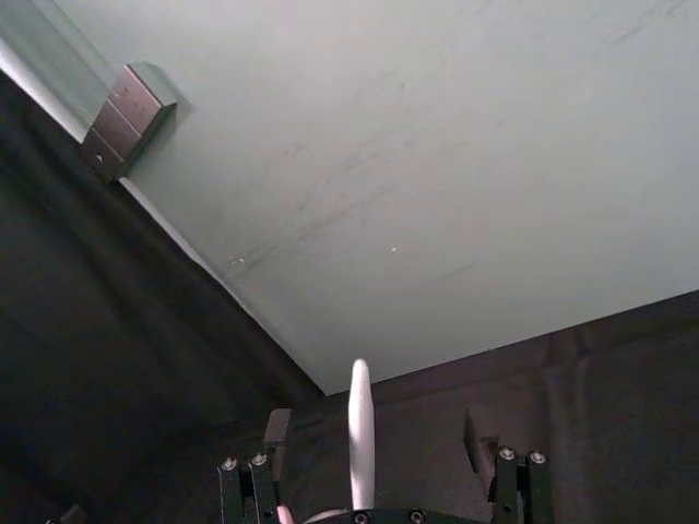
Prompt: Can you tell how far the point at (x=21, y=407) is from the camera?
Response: 78 cm

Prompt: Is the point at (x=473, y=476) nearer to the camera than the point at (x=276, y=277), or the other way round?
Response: The point at (x=473, y=476)

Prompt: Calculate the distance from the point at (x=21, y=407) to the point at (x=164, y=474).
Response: 31 cm

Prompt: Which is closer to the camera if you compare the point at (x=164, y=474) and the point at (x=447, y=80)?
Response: The point at (x=447, y=80)

